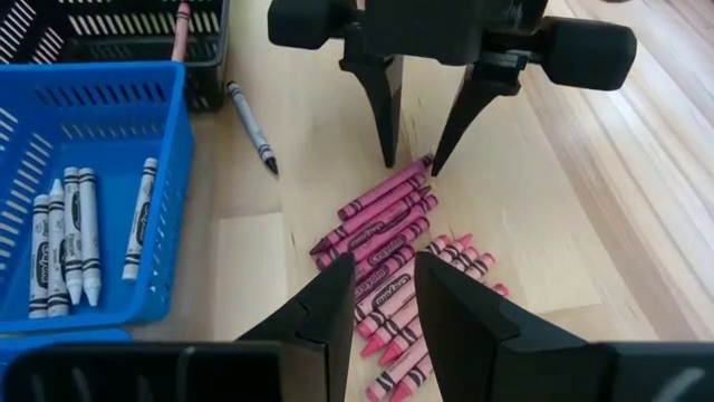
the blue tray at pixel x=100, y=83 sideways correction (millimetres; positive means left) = +164
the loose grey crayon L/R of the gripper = left
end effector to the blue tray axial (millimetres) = 133
